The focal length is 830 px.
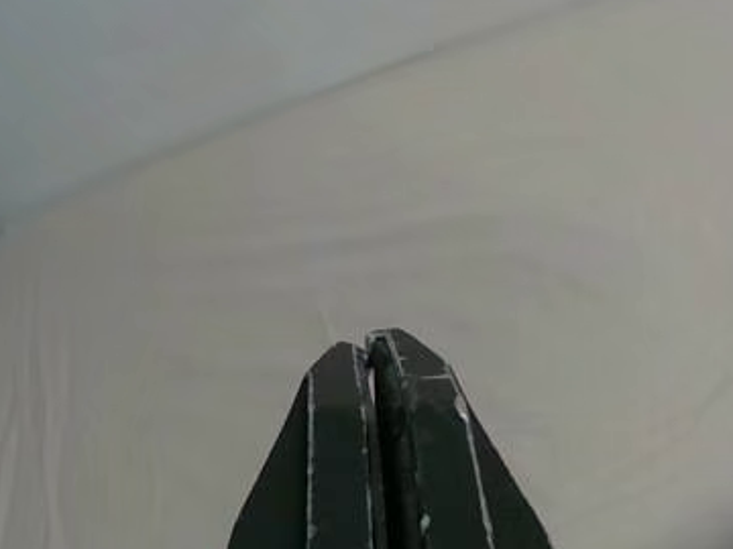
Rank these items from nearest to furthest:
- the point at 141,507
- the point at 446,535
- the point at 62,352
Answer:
the point at 446,535
the point at 141,507
the point at 62,352

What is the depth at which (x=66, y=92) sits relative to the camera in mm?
838

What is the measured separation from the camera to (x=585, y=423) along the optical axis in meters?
0.508

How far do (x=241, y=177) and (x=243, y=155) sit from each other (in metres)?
0.035

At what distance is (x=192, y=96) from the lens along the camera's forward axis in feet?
2.852

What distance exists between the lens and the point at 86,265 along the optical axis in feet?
2.631

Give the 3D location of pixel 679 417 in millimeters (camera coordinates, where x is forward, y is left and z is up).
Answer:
(493, -180, -83)

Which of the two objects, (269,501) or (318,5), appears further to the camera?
(318,5)

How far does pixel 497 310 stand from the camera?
1.960 feet

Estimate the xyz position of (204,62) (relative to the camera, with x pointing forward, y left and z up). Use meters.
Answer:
(0.848, 0.165, 0.218)

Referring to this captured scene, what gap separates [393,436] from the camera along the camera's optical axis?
8.3 centimetres

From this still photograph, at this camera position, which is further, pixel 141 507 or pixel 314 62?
pixel 314 62

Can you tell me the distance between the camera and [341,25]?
857 millimetres

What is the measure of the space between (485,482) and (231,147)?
2.690 feet

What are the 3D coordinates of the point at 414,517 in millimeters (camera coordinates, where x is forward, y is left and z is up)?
(73, -4, -21)

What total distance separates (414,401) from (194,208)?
2.478ft

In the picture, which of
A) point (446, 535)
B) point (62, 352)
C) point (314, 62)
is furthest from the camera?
point (314, 62)

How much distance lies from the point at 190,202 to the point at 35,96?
198 mm

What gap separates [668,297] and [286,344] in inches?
10.85

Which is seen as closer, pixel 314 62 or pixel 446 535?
pixel 446 535

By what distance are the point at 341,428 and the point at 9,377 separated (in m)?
0.716

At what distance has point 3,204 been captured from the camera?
895mm

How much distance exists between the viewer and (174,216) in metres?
0.815
